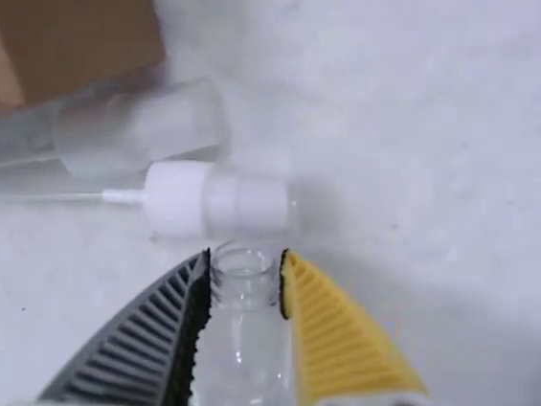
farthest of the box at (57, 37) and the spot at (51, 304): The spot at (51, 304)
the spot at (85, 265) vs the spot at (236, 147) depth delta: 1.3 inches
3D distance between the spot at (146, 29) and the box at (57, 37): 1.2 inches
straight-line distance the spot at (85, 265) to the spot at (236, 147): 3.1 inches
